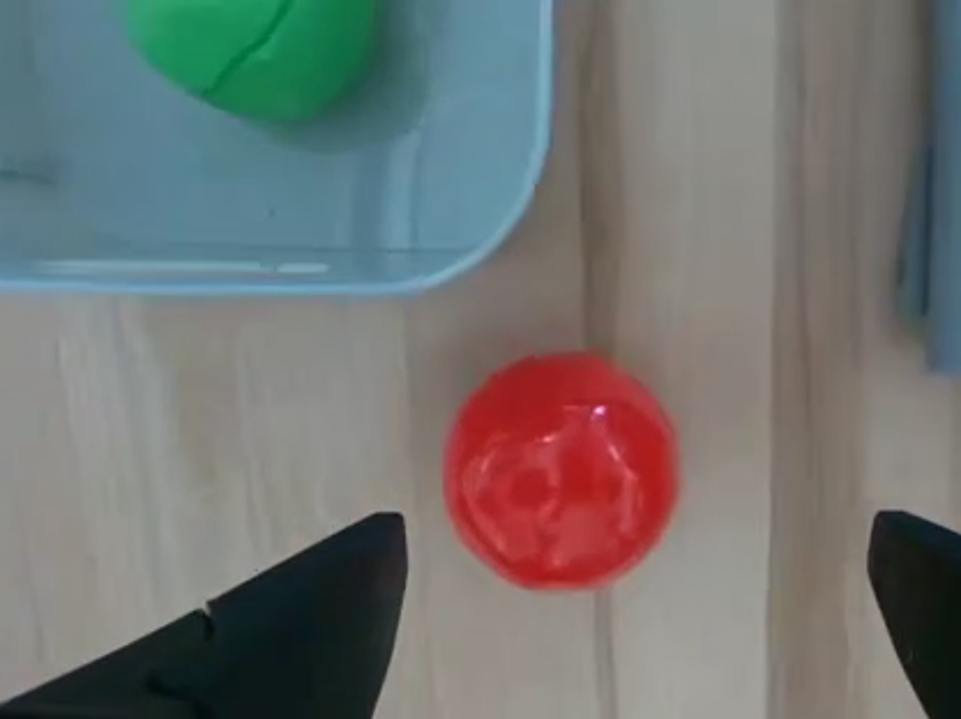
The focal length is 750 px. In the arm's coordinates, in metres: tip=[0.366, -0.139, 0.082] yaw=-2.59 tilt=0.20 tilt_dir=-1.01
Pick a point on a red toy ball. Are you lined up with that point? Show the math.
Red toy ball: at (563, 445)
Spot straight below the gripper: (627, 479)
Error right in the picture: about -0.013 m
Error up in the picture: about 0.007 m
Picture right, in the arm's axes = (cos(yaw), sin(yaw)) = (cos(-2.59), sin(-2.59)) = (-0.852, -0.524)
Picture up, in the arm's axes = (-sin(yaw), cos(yaw)) = (0.524, -0.852)
Move = error right * picture right + error up * picture up = -0.013 * (-0.852, -0.524) + 0.007 * (0.524, -0.852) = (0.015, 0.001) m
Target = tip + move = (0.366, -0.139) + (0.015, 0.001) = (0.381, -0.138) m
Length of the move = sqrt(0.015^2 + 0.001^2) = 0.015 m
Lined up (within 0.02 m)? 0.015 < 0.02, so yes
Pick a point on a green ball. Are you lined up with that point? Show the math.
Green ball: at (266, 56)
Spot straight below the gripper: (627, 479)
Error right in the picture: about -0.070 m
Error up in the picture: about 0.083 m
Picture right, in the arm's axes = (cos(yaw), sin(yaw)) = (cos(-2.59), sin(-2.59)) = (-0.852, -0.524)
Picture up, in the arm's axes = (-sin(yaw), cos(yaw)) = (0.524, -0.852)
Move = error right * picture right + error up * picture up = -0.070 * (-0.852, -0.524) + 0.083 * (0.524, -0.852) = (0.103, -0.034) m
Target = tip + move = (0.366, -0.139) + (0.103, -0.034) = (0.469, -0.173) m
Length of the move = sqrt(0.103^2 + (-0.034)^2) = 0.108 m
Lined up (within 0.02 m)? 0.108 >= 0.02, so no
